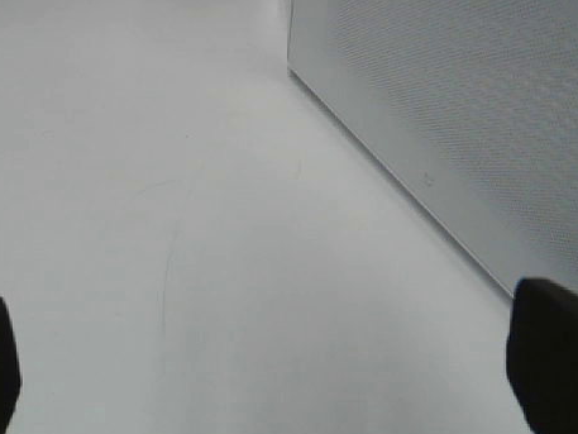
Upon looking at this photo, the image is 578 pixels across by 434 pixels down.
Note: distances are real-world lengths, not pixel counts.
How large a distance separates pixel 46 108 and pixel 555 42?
36.6 cm

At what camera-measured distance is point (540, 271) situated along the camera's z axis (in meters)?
0.364

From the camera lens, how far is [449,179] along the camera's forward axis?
0.401 m

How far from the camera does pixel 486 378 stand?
36.7cm

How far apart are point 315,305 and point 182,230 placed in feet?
0.338

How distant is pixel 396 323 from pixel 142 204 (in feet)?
0.615

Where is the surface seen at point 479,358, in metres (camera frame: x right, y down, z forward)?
(0.111, 0.082, 0.375)

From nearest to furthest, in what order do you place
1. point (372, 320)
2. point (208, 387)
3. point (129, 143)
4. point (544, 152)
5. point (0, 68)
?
point (544, 152) < point (208, 387) < point (372, 320) < point (129, 143) < point (0, 68)

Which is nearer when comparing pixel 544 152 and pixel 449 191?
pixel 544 152

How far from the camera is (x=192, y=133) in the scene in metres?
0.474

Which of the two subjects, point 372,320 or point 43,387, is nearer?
point 43,387

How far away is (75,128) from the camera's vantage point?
18.55 inches

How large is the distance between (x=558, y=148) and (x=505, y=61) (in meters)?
0.052

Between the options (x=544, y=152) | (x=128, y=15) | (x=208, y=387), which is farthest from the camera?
(x=128, y=15)

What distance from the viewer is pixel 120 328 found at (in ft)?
1.221

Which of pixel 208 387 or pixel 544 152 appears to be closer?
pixel 544 152

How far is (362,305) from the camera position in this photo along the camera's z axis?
1.283 ft

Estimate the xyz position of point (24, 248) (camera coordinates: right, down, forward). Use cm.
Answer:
(-17.2, 2.1, 40.3)

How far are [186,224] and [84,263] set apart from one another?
0.232 feet

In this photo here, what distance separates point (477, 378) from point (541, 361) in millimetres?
270

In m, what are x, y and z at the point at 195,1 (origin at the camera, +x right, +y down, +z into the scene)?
(-0.088, -0.202, 0.578)

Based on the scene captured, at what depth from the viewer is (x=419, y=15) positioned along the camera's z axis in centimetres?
36.8

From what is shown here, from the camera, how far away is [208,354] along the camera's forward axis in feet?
1.200
